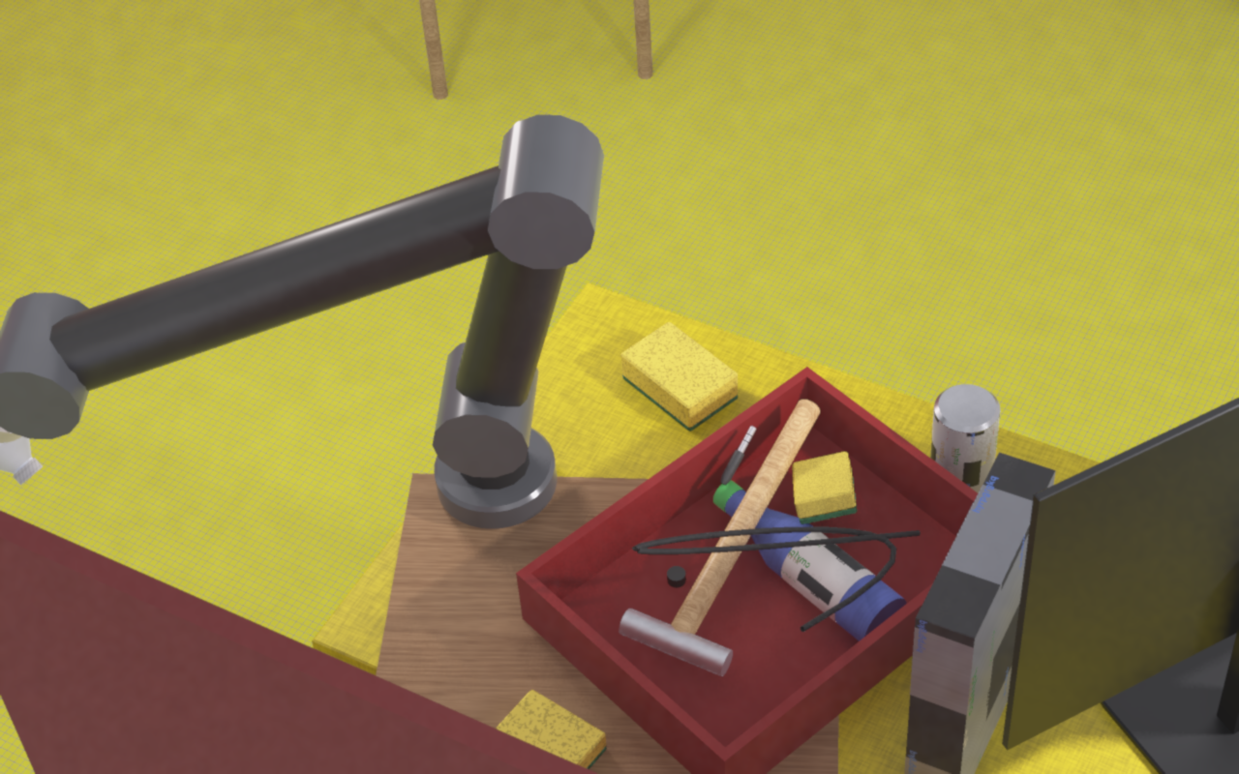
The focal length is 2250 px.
Give the depth of the cap @ (676,577) relative to the camera. Reply in plain English. Answer: Close to 2.28 metres.
camera to the spot at pixel (468,165) longer than camera to the spot at pixel (1060,475)? Yes or no? Answer: yes
For this image, determine the depth of the sponge @ (555,729). Reply in plain English. Answer: It's about 2.14 metres away.
Could you estimate how far the can @ (966,432) is from the camera? Reply in plain English. Answer: Depth: 2.25 metres.
Find the distance between the spot at pixel (106,21) and the camera. Reply in plain English. Answer: The depth is 4.36 metres.
